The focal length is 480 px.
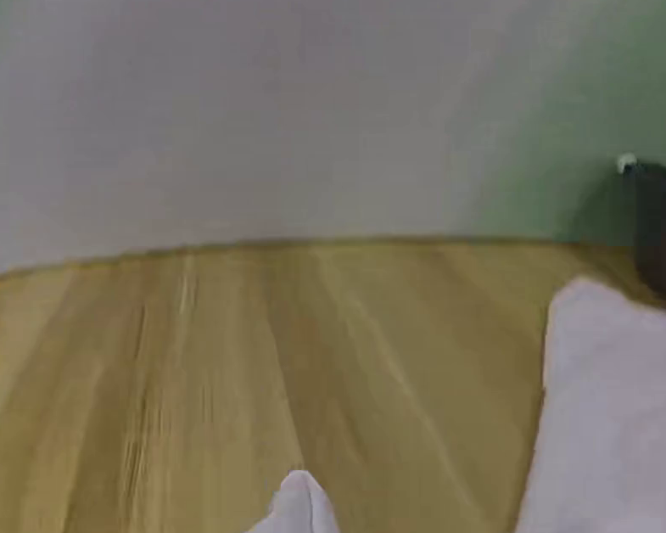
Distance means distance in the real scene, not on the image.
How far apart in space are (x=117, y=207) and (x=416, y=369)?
0.39 m

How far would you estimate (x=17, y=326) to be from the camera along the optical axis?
404 mm

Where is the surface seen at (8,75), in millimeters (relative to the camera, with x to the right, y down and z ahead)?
(-347, -243, 451)

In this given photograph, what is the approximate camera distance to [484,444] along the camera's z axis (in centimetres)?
28.2

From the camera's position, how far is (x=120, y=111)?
499mm

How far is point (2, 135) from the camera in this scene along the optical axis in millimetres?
470

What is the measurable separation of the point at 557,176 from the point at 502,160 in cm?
9.0

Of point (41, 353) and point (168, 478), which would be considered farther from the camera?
point (41, 353)

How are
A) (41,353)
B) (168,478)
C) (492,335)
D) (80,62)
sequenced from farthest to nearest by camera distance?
(80,62) → (492,335) → (41,353) → (168,478)

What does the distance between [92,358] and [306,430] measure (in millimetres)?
193

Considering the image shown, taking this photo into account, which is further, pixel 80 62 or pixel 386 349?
pixel 80 62

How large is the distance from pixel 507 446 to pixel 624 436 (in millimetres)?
90

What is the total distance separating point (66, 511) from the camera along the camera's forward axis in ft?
0.69

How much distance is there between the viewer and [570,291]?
0.50 m

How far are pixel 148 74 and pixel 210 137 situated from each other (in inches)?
3.95

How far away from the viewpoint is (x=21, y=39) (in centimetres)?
44.2

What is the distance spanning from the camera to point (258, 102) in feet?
1.74

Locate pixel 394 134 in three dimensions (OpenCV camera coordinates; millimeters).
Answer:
(74, -160, 573)

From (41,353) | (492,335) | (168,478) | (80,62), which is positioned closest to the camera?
(168,478)

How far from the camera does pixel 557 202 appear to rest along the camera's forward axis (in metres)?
0.64

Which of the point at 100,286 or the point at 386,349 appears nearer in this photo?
the point at 386,349

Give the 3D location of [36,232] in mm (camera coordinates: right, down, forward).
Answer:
(-351, -61, 517)

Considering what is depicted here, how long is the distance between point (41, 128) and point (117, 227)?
0.15 m
